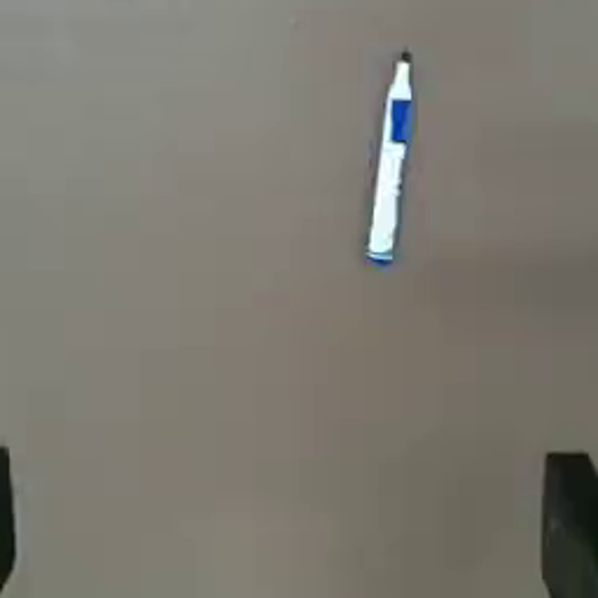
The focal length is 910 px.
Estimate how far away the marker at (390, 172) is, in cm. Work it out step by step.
True span ≈ 13.7 cm
Opposite edges: (378, 262), (407, 51)
Apparent span = √((407 - 378)² + (262 - 51)²) = 213 px
Distance = focal length × true span / apparent span = 910 × 13.7 / 213 = 58.5 cm
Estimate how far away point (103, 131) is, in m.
0.60
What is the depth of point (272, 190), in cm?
59.6
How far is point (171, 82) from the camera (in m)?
0.59
